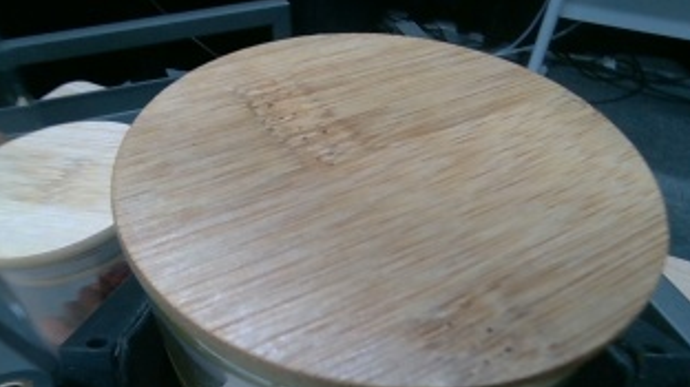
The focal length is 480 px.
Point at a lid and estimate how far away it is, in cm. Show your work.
Position in the image: (390, 211)
Edge pixels: (116, 217), (664, 217)
Size in the image = 664 − 116 = 548 px
Real size ≈ 7.1 cm
Depth = focal length × real size / size in the image = 480 × 7.1 / 548 = 6.2 cm
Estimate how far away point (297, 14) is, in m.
1.458
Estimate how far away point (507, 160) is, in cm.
7.0
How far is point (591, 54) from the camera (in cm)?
173.0
